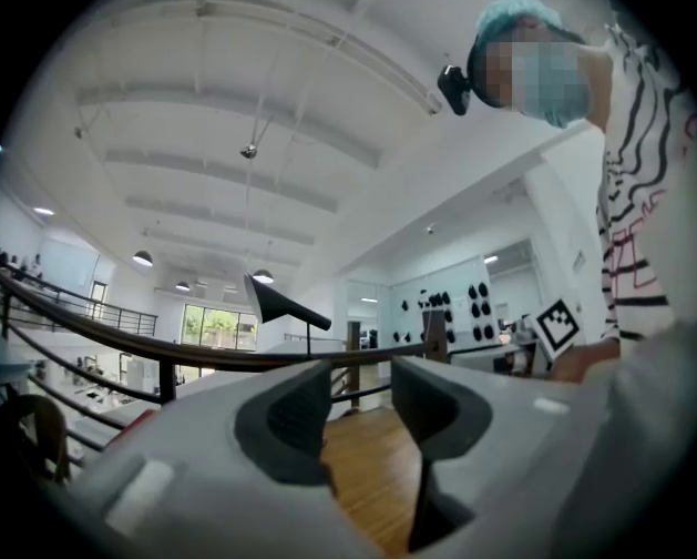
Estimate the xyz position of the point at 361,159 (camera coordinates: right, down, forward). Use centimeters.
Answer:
(20.3, -196.7, 237.6)

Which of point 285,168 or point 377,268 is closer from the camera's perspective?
point 285,168

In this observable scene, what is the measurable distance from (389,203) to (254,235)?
13.050 feet

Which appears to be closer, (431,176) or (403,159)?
(431,176)

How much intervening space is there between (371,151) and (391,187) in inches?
37.29

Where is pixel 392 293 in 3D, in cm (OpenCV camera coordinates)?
(130.5, 41.1, 481.1)

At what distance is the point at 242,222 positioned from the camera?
156.23 inches

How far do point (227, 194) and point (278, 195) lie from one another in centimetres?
123.0

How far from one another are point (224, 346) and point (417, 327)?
6620 mm

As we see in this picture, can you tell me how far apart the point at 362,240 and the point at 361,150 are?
5.051 feet

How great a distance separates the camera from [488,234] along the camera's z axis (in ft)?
8.675

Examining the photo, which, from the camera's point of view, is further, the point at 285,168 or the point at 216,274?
the point at 216,274

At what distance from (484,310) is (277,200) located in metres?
4.926

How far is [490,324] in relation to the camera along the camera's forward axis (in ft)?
8.193

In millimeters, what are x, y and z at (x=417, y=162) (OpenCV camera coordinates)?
(833, -1441, 1710)

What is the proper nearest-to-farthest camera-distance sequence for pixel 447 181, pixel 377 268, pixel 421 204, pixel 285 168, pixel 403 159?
pixel 447 181
pixel 421 204
pixel 403 159
pixel 285 168
pixel 377 268

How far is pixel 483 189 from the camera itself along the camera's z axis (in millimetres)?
1110

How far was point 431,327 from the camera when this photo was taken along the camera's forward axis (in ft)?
4.541

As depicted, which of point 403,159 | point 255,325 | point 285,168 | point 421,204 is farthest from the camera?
point 255,325

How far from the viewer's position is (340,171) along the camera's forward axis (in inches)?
111.12

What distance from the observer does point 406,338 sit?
4.141 metres

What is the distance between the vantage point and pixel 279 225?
14.163 ft

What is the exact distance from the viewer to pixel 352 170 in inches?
109.19
